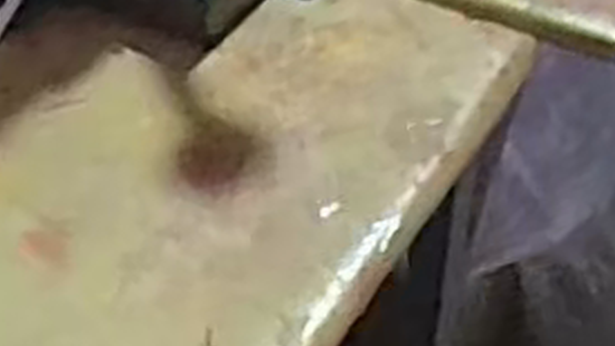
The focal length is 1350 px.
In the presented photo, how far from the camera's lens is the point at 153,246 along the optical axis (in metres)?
0.478

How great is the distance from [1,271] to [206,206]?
0.077 m

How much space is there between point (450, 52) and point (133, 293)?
17.3 cm

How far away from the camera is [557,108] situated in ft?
3.534

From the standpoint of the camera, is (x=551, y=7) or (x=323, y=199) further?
(x=551, y=7)

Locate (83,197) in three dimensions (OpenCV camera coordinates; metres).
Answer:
(-0.082, 0.009, 0.494)

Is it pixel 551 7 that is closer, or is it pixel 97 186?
pixel 97 186

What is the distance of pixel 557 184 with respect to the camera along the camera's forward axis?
1.081 meters

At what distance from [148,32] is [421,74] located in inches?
4.43

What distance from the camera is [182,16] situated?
549 mm

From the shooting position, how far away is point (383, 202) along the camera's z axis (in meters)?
0.488

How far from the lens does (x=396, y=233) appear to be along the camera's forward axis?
484 mm

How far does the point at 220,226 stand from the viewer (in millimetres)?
484

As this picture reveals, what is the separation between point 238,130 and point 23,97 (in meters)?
0.087

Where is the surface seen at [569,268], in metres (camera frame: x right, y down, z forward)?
(0.215, 0.079, 1.112)

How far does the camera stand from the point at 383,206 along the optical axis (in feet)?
1.595

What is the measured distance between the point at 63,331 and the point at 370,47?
181mm

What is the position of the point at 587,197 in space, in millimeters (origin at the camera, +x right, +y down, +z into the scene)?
(226, 20, 1094)

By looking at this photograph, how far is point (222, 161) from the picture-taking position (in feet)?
1.660

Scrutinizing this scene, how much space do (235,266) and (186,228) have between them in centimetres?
2.6
